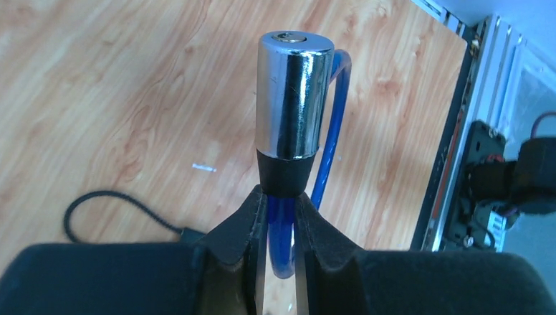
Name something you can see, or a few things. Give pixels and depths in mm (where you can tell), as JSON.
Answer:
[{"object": "blue cable", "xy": [281, 231]}, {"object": "chrome cylinder", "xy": [292, 98], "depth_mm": 100}]

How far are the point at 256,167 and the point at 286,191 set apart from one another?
0.245 m

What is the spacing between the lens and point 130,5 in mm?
340

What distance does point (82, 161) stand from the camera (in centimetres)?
30.7

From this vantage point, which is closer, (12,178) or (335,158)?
(12,178)

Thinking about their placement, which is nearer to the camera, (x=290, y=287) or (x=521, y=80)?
(x=290, y=287)

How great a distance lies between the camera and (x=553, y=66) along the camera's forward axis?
574mm

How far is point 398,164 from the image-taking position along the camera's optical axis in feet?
1.417

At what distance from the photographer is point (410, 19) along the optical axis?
47.4cm

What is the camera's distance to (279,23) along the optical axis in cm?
39.8

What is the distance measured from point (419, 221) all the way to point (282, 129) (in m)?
0.397

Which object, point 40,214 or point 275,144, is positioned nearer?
point 275,144

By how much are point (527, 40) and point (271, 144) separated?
0.682m

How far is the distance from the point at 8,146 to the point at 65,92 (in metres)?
0.070

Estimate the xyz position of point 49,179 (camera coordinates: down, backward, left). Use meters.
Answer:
(0.021, -0.296, 0.219)

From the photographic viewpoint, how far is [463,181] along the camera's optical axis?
0.455m

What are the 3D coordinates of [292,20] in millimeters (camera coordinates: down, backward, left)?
(-180, -405, -20)

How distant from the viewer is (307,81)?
9.8 cm
